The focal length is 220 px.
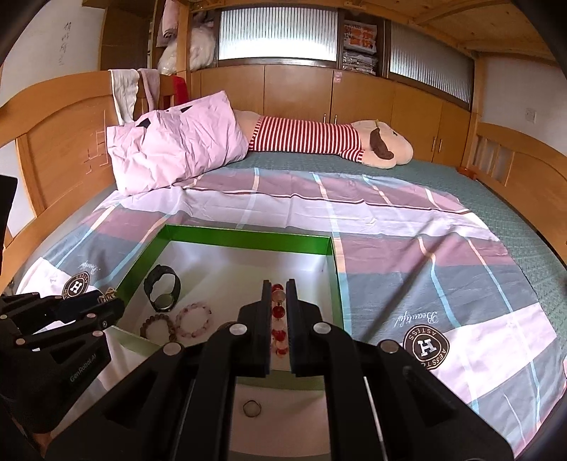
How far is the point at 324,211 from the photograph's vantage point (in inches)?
20.93

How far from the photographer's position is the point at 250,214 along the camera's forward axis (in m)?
0.51

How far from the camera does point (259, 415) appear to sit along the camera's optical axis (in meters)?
0.17

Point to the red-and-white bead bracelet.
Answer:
[278,319]

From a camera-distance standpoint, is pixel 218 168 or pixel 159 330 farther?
pixel 218 168

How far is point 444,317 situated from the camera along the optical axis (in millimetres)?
262

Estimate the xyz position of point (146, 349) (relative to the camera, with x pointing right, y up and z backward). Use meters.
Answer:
(-0.149, -0.132, -0.184)

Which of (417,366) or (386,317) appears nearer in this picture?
(417,366)

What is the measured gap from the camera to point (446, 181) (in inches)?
34.04

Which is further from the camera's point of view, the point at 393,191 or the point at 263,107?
the point at 263,107

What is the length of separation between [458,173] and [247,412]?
1.61 m

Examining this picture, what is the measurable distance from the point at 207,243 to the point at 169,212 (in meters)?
0.23

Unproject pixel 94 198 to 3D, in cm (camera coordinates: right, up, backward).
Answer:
(-63.4, 11.3, -53.9)

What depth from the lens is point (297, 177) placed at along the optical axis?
2.316 ft

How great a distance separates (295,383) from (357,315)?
146mm

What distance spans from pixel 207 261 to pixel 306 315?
0.31 meters

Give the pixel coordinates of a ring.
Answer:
(252, 409)

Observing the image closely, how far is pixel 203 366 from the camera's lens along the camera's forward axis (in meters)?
0.06

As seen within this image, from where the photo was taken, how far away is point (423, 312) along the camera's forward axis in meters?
0.28
